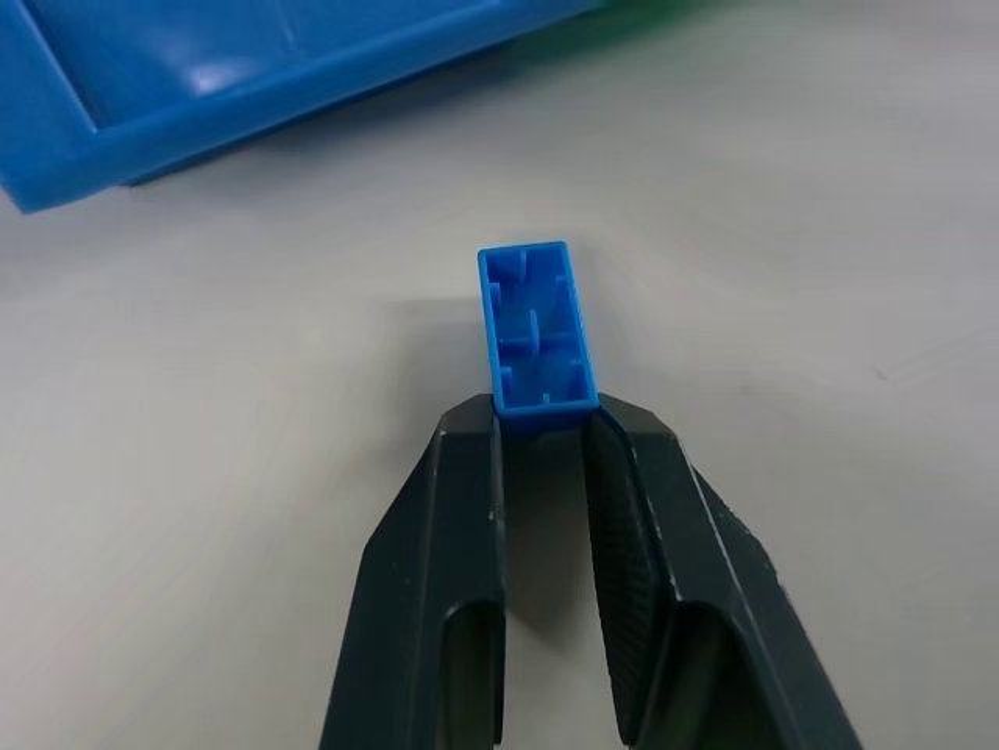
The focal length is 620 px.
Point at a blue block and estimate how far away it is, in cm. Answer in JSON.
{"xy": [539, 358], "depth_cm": 9.8}
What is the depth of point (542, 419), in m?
0.092
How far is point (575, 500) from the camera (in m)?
0.094
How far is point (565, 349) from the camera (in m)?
0.098
